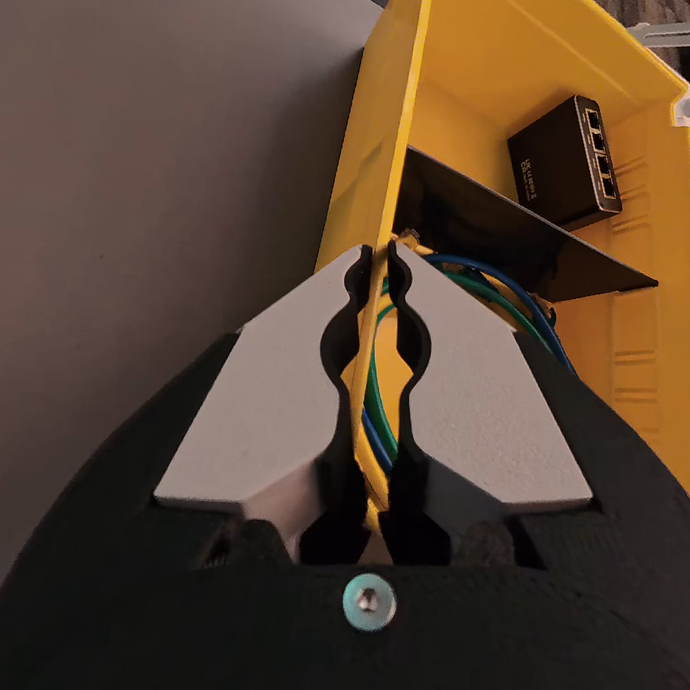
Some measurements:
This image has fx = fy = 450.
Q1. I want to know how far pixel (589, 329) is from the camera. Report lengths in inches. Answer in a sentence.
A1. I'd say 11.5 inches.

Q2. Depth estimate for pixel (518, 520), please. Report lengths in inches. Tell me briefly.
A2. Somewhere near 2.5 inches.

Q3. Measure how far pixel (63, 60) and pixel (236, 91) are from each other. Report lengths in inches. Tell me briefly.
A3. ~3.1 inches

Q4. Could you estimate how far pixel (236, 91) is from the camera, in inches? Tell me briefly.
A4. Depth: 9.5 inches.

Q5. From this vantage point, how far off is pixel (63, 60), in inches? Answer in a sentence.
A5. It's about 8.2 inches away.

